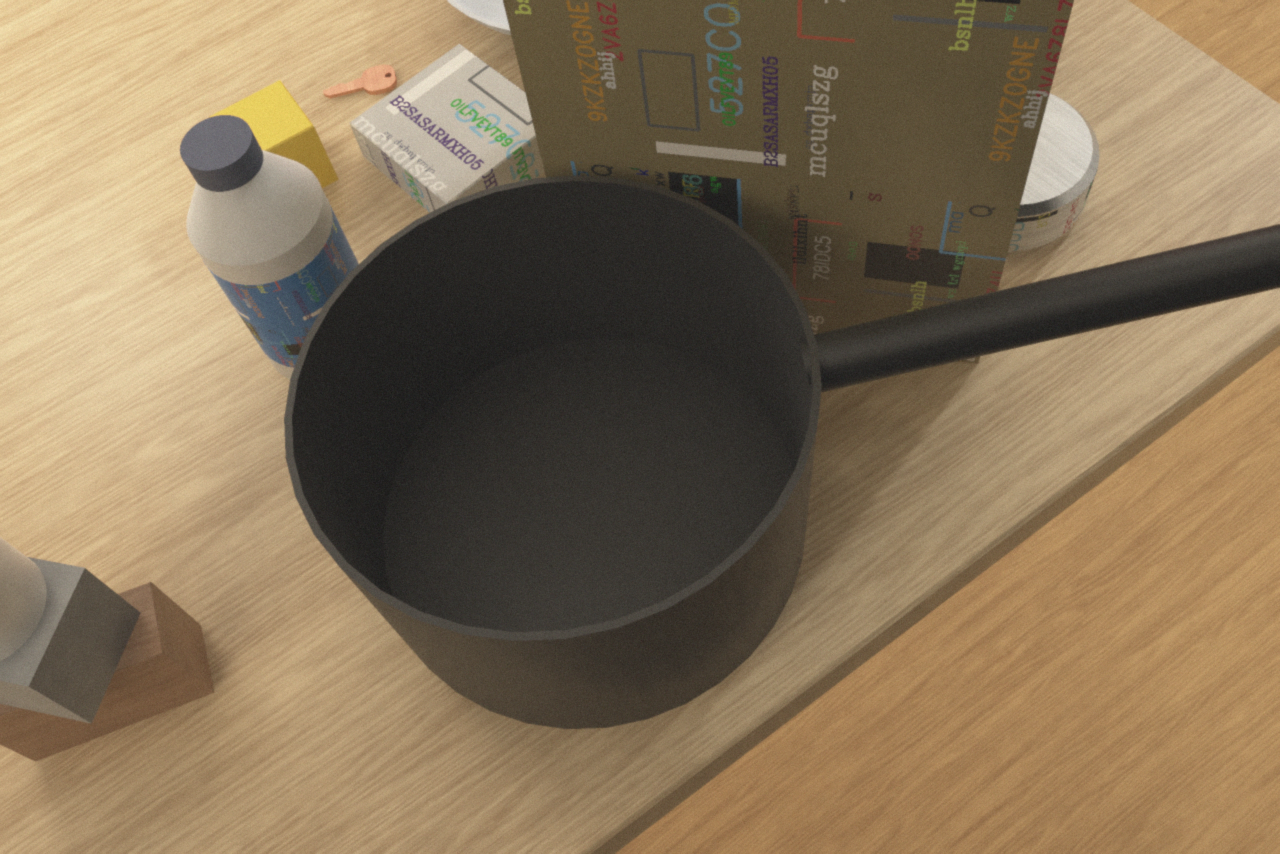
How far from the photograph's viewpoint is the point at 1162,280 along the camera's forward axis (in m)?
0.42

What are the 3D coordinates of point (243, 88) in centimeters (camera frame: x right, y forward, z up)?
(-23.1, 71.0, 19.7)

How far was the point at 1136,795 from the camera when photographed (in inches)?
46.77

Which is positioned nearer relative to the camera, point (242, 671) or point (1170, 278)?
point (1170, 278)

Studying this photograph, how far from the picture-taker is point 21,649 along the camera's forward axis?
43.9 centimetres

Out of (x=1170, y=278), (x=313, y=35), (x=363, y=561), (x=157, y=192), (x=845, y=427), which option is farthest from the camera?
(x=313, y=35)

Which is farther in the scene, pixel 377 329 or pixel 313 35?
pixel 313 35

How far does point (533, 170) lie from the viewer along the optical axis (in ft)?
2.13

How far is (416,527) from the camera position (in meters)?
0.55

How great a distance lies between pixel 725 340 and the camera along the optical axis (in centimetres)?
55.1

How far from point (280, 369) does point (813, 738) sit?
81.4 cm

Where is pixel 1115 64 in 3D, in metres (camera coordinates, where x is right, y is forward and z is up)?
(0.255, 0.654, 0.194)

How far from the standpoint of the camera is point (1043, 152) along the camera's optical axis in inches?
23.02

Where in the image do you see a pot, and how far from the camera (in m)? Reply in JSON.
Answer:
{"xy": [617, 430], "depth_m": 0.568}

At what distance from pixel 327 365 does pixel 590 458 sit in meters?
0.13

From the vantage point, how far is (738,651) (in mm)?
493

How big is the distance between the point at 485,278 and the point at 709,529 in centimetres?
14.9

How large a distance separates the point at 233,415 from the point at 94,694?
168 mm

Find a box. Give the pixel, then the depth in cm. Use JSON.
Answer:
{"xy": [451, 132], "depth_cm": 63.9}
